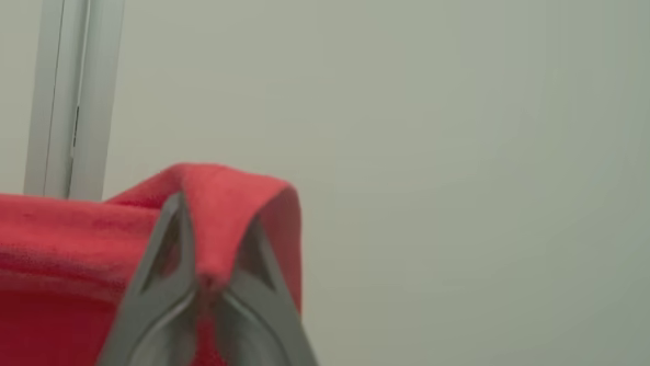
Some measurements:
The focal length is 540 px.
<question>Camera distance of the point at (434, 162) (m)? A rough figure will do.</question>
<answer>I'd estimate 0.47 meters.</answer>
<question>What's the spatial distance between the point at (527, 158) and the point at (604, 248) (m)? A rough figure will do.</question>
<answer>Best guess: 0.09 meters.</answer>
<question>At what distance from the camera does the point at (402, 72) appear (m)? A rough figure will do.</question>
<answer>Somewhere near 0.46 meters.</answer>
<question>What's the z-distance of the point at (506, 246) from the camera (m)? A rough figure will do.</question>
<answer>0.48 meters, roughly.</answer>
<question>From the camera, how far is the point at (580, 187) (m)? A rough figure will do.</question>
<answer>Close to 0.48 meters.</answer>
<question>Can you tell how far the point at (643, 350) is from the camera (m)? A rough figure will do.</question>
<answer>Depth: 0.50 meters.</answer>
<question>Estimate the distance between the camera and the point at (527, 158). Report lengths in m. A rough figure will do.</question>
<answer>The depth is 0.48 meters.</answer>
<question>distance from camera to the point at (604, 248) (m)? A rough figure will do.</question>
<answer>Around 0.49 meters.</answer>
